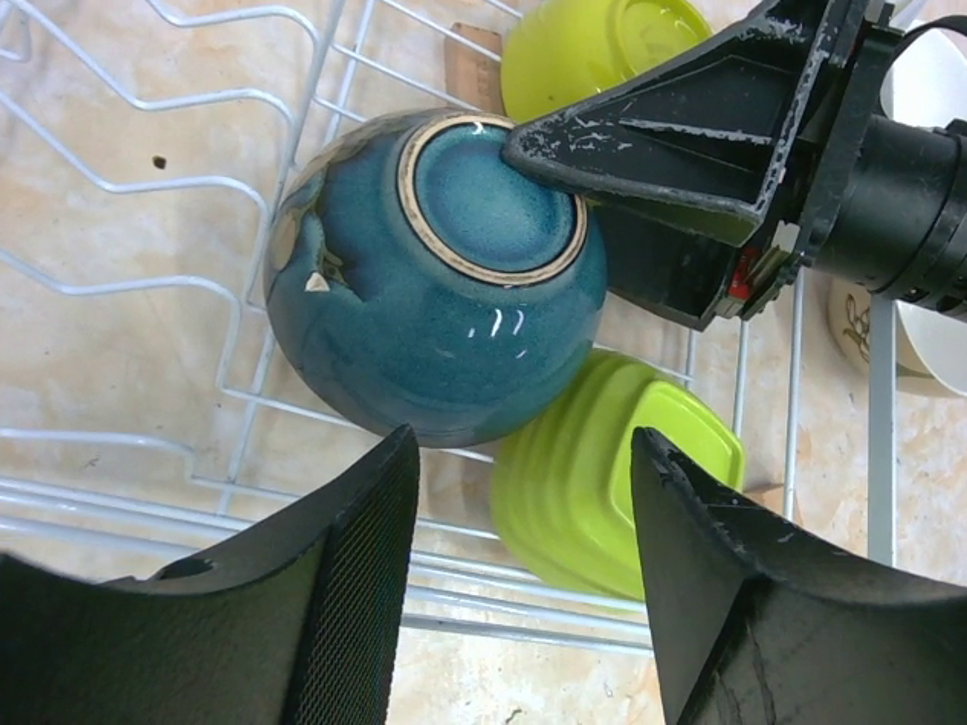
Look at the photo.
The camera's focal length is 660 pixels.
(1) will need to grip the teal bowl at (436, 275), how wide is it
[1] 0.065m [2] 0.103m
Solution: 2
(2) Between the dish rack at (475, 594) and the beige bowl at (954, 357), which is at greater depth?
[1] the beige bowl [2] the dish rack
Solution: 1
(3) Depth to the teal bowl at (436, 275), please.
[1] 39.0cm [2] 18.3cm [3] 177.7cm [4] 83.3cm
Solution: 2
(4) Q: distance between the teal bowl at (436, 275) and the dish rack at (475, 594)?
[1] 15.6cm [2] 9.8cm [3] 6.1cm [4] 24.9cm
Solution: 1
